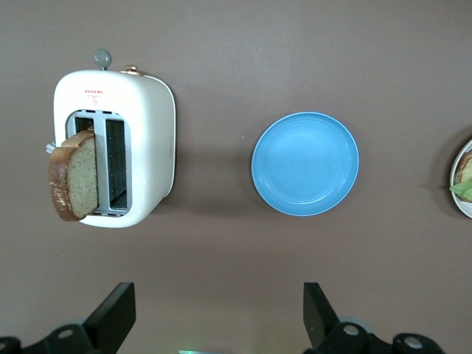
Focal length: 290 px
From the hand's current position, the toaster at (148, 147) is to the left.
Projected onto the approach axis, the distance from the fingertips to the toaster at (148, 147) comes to 0.24 m.
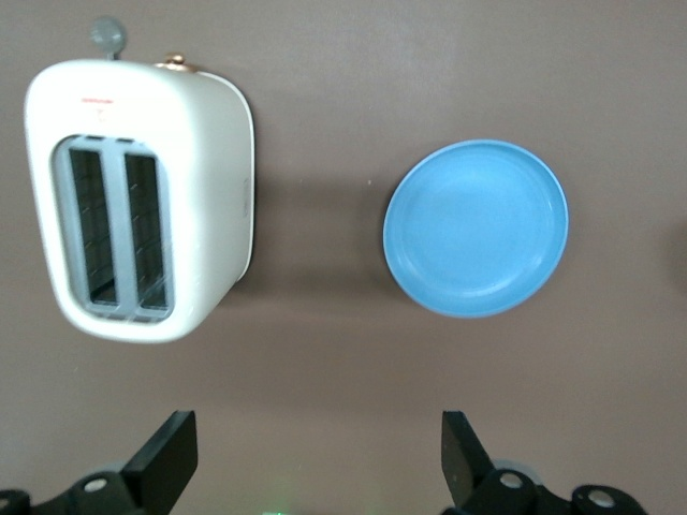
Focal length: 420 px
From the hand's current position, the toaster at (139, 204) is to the left.
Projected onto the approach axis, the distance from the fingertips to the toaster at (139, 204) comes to 0.17 m.
